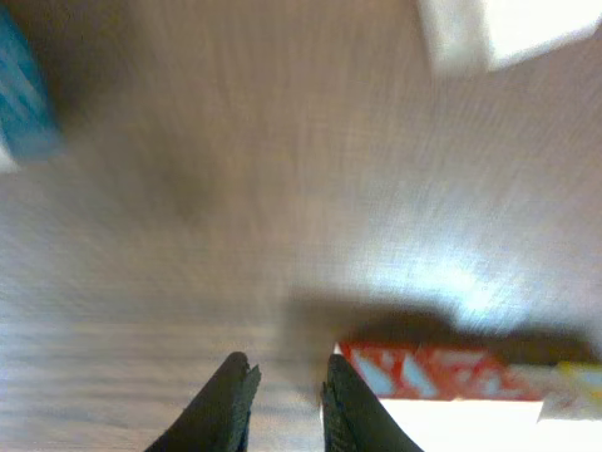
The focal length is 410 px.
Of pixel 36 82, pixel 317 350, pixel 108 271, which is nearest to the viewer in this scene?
pixel 36 82

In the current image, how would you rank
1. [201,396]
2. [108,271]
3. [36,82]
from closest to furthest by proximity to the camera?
[201,396] → [36,82] → [108,271]

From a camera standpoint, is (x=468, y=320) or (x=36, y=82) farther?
(x=468, y=320)

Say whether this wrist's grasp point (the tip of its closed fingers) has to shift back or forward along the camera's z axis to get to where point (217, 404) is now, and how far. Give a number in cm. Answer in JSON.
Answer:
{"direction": "back", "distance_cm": 2.7}

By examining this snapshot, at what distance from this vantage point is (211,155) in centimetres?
11.7

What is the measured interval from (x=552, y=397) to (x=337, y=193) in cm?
10.5

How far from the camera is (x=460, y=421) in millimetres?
131

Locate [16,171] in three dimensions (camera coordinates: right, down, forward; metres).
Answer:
(-0.079, -0.015, 0.109)

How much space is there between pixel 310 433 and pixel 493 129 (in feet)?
0.410

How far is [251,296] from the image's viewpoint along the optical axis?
133 mm

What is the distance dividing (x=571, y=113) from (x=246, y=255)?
114 millimetres

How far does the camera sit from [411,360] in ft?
0.469

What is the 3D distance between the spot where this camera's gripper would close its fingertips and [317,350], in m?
0.050

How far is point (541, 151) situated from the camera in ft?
0.446

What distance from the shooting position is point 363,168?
127 millimetres

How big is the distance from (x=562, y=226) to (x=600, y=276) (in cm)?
2.9

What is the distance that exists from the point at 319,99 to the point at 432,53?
36 mm

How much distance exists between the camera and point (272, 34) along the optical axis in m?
0.111

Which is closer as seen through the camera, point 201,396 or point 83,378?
point 201,396

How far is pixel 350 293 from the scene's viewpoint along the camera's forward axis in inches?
5.46

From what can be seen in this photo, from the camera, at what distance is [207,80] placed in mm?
111

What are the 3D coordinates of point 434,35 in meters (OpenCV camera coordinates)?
(0.039, -0.055, 0.119)

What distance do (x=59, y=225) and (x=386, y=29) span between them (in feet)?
0.360

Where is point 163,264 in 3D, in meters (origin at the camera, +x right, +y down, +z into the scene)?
(-0.042, 0.012, 0.124)

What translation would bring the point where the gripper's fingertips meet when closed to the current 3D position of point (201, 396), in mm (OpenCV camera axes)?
(-14, -4, -23)

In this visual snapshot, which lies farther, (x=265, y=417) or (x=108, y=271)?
(x=265, y=417)

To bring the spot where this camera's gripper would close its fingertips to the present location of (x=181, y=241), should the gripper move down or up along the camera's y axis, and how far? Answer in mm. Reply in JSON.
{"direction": "up", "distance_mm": 30}
